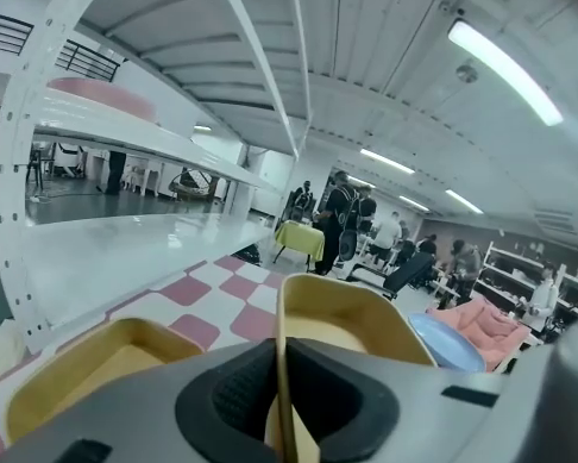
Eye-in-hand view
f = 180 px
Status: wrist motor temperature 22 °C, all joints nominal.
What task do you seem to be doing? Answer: Picking up or moving a yellow container.
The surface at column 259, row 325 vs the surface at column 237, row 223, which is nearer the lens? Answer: Should be the surface at column 259, row 325.
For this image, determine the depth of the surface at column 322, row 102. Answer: Approximately 117.7 inches.
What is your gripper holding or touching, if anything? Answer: It seems to be gripping the edge of a yellow container.
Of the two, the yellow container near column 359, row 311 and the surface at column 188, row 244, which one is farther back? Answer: My answer is the surface at column 188, row 244.
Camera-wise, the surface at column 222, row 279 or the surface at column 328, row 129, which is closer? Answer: The surface at column 222, row 279, it seems.
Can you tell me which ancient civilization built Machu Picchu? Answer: The Inca
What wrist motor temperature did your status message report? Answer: 22 °C
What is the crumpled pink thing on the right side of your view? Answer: It looks like a piece of pink fabric.
